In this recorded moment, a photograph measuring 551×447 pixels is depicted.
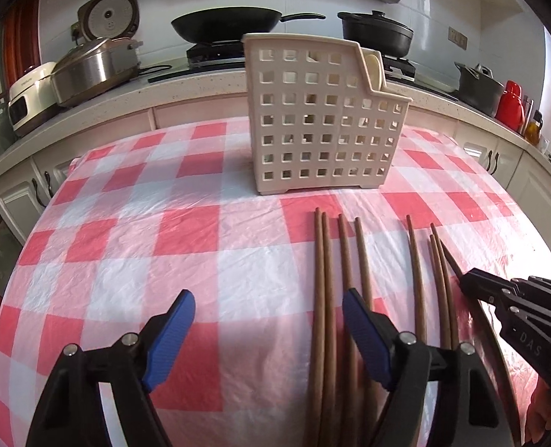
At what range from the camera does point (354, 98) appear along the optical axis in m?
0.162

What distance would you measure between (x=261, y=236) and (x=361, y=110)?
0.137m

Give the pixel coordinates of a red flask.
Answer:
(510,107)

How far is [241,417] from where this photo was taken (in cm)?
9.0

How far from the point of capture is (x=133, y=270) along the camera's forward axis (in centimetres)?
15.6

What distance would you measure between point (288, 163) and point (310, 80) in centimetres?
7.7

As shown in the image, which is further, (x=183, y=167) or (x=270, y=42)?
(x=183, y=167)

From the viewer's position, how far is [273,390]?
103 mm

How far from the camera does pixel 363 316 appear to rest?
86 millimetres

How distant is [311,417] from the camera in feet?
0.291

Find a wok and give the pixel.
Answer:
[229,22]

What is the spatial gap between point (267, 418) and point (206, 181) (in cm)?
22.6

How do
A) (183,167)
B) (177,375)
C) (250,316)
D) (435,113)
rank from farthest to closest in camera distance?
(435,113), (183,167), (250,316), (177,375)

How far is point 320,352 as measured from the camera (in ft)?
0.380

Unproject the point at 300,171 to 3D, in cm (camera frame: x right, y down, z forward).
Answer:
(2.3, -4.9, 20.9)

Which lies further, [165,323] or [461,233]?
[461,233]

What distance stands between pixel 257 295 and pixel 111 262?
0.130 m

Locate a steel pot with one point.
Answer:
[91,70]

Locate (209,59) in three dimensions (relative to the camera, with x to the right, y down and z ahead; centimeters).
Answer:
(-16.2, -42.0, 45.8)

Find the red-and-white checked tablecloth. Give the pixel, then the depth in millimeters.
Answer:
(120, 249), 171 millimeters

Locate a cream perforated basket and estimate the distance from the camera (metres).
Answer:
(322, 126), 0.178 metres

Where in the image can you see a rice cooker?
[106, 15]

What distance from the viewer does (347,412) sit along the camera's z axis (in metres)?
0.090
